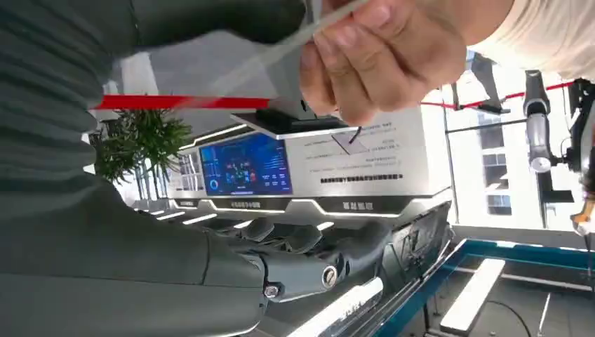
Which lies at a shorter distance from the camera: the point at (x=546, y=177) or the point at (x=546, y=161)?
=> point at (x=546, y=161)
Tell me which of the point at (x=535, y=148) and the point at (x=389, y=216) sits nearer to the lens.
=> point at (x=535, y=148)
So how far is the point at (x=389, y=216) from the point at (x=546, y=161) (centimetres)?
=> 344
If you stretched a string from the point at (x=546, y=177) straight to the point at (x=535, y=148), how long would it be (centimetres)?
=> 326
